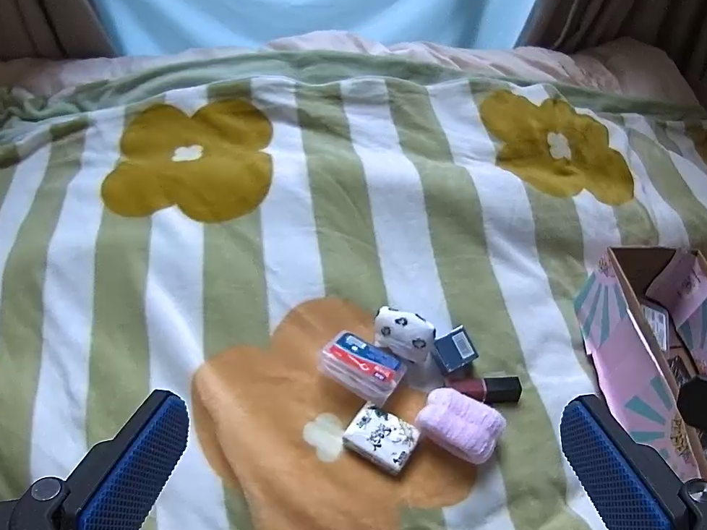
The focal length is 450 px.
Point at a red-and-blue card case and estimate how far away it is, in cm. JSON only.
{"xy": [361, 370], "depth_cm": 41.7}
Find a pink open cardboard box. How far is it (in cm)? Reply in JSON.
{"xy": [629, 366], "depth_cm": 40.9}
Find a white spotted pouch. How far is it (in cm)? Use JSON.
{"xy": [403, 330], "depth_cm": 44.7}
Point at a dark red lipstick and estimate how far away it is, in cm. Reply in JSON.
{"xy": [485, 386], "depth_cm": 44.4}
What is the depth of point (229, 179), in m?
0.54
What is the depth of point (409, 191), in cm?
55.8
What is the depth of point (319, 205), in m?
0.54
